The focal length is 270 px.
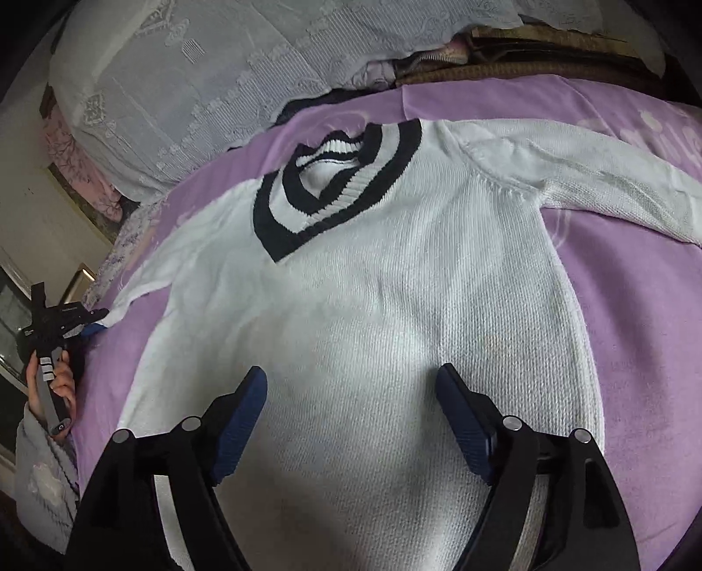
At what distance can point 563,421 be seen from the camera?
7.1 centimetres

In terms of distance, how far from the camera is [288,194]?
0.28 m

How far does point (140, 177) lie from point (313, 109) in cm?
77.6

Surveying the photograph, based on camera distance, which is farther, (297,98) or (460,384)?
(297,98)

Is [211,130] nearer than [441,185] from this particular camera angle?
No

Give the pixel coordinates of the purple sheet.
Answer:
(636, 330)

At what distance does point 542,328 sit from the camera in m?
0.10

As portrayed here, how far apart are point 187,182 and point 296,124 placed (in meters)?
0.36

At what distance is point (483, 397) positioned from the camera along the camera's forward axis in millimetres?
81

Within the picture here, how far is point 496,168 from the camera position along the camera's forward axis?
16.6 cm

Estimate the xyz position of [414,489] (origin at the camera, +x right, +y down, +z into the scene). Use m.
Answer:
(0.023, 0.072, 0.082)

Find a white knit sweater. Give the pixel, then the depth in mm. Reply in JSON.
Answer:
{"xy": [373, 316], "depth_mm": 133}

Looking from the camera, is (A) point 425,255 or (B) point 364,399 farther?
(A) point 425,255

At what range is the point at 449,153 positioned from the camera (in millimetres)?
201

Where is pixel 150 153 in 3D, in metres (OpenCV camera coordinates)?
(-0.681, -0.489, 0.621)

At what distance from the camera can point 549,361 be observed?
3.42 inches

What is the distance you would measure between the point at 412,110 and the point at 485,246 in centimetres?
24.0

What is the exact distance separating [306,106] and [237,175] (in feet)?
0.92

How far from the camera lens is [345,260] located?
161 mm
